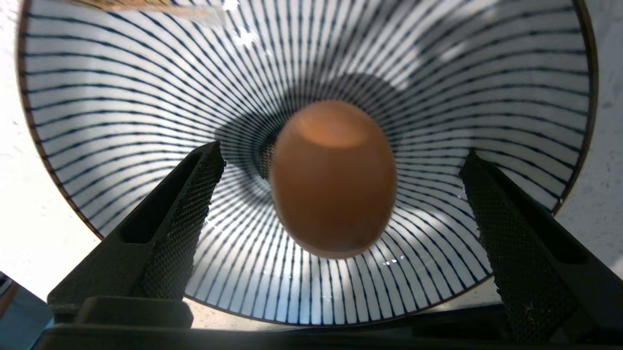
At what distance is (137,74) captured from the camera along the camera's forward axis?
0.112 m

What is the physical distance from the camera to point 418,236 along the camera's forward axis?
0.148 metres

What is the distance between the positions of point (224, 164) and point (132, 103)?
0.136ft

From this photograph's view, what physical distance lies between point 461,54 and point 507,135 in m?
0.034

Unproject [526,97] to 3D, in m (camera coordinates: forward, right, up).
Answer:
(0.099, 0.067, 0.025)

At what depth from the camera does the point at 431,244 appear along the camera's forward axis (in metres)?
0.146

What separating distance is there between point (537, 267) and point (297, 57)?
0.307 feet

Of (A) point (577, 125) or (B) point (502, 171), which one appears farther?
(B) point (502, 171)

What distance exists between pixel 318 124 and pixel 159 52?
0.205 ft

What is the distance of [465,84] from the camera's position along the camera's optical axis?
0.349 feet

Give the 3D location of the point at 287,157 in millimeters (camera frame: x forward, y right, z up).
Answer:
(97, -8, 6)

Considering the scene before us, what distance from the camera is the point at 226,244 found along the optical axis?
0.530 ft

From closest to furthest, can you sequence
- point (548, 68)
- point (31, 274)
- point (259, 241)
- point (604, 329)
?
1. point (604, 329)
2. point (548, 68)
3. point (259, 241)
4. point (31, 274)

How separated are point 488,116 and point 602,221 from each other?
100mm

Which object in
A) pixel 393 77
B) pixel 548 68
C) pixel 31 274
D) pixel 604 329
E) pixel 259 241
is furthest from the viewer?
pixel 31 274

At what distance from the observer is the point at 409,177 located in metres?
0.134

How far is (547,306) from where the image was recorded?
0.236 feet

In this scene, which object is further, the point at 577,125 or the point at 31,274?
the point at 31,274

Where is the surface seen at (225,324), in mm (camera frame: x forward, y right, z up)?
(228, -65, -108)

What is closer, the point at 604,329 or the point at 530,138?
the point at 604,329

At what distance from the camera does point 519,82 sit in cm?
9.7

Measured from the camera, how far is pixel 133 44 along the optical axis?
104 mm

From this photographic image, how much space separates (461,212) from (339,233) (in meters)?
0.067
